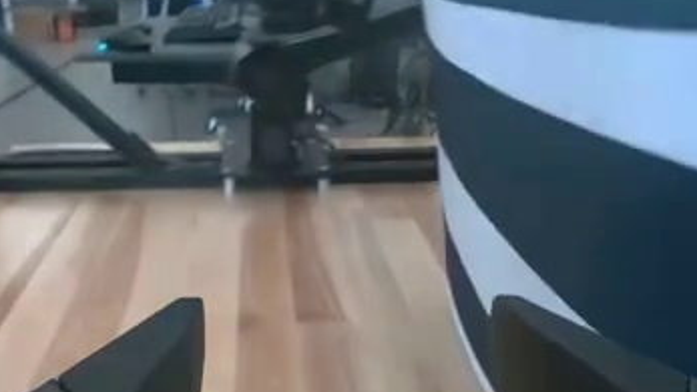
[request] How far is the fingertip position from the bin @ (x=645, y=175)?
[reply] I estimate 4.1 inches.
